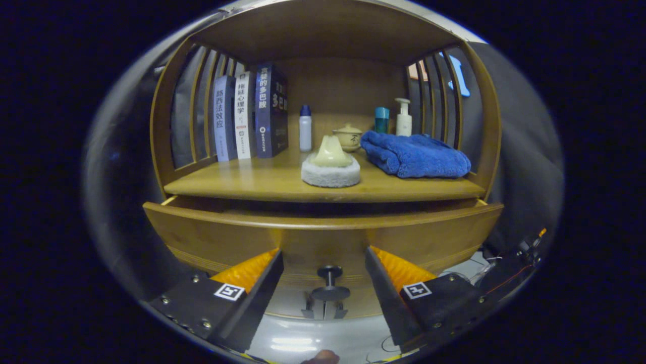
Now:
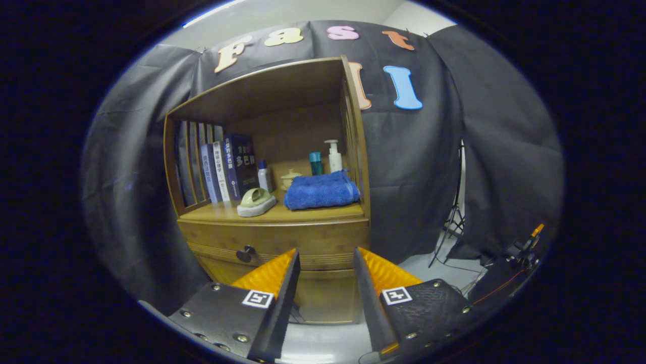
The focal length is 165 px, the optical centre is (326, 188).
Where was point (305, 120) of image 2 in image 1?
[364, 71]
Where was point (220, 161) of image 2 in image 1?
[244, 97]
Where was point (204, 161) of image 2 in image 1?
[217, 98]
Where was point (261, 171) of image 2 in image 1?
[304, 118]
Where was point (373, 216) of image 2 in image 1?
hidden
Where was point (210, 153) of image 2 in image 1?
[230, 87]
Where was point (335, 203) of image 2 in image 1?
[455, 175]
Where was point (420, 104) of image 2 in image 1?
[467, 91]
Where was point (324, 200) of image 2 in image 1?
[448, 169]
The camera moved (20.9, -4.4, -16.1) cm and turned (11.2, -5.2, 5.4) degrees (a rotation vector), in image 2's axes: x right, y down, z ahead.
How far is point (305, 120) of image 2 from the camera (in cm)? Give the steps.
Match in image 1: (364, 71)
Lens distortion: too large to triangulate
Depth ≈ 61.8 cm
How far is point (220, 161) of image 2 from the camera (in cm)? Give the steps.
Match in image 1: (244, 97)
Lens distortion: too large to triangulate
Depth ≈ 50.1 cm
